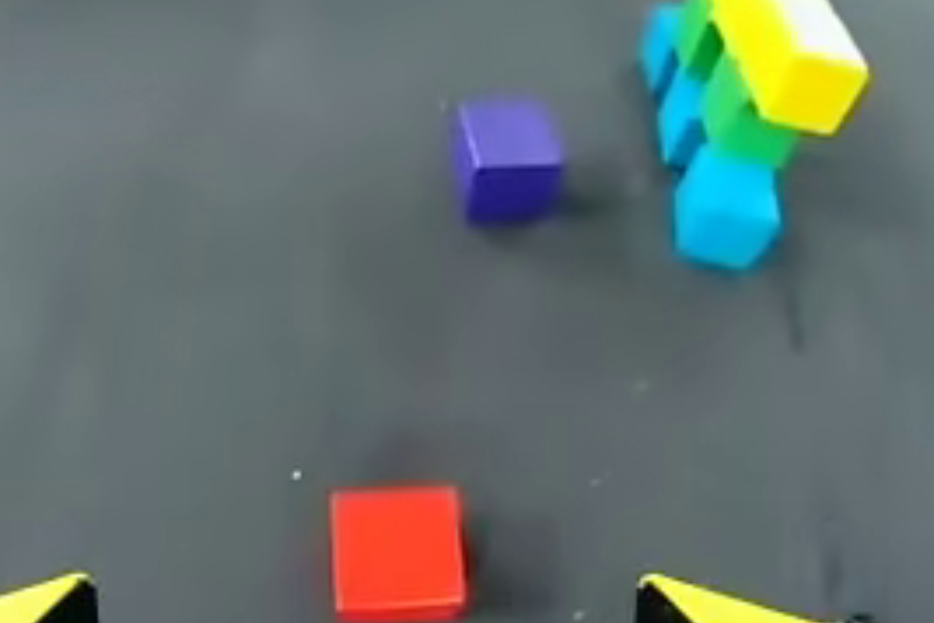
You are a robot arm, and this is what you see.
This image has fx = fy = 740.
I'd like the distance from the camera to the small red cube @ 397,537. Answer in a sentence.
The estimated depth of the small red cube @ 397,537 from the camera is 17.1cm.
Ignore everything else; how wide is the purple cube @ 505,134? Answer in a sentence.
The span of the purple cube @ 505,134 from edge to edge is 3.5cm.
Find the distance between the yellow cube @ 802,64 and the camera. Answer in a sentence.
The distance from the camera to the yellow cube @ 802,64 comes out to 19.2cm.
the depth at the purple cube @ 505,134? Answer in a sentence.
Looking through the camera, the purple cube @ 505,134 is about 24.0cm away.
Work out how far the yellow cube @ 802,64 is from the small red cube @ 397,537. Answer in a sentence.
The segment joining the yellow cube @ 802,64 and the small red cube @ 397,537 has a length of 18.2cm.
